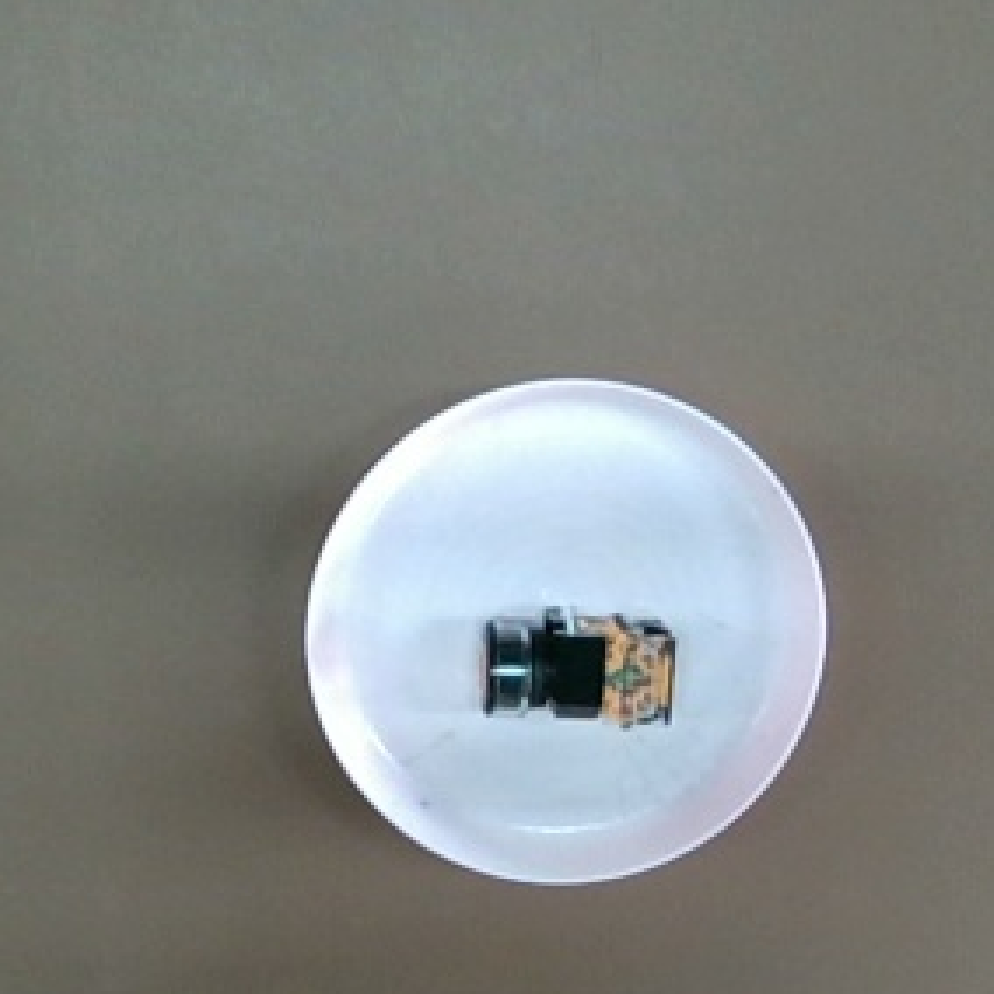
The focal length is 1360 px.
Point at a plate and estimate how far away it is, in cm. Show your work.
Pixel: (589, 495)
Opposite edges: (306, 631), (824, 631)
Apparent size = 824 - 306 = 518 px
True size ≈ 18.6 cm
Distance from the camera = focal length * true size / apparent size = 1360 * 18.6 / 518 = 48.8 cm
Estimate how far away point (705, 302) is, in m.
0.471
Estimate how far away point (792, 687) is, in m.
0.497
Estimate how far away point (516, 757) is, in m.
0.510
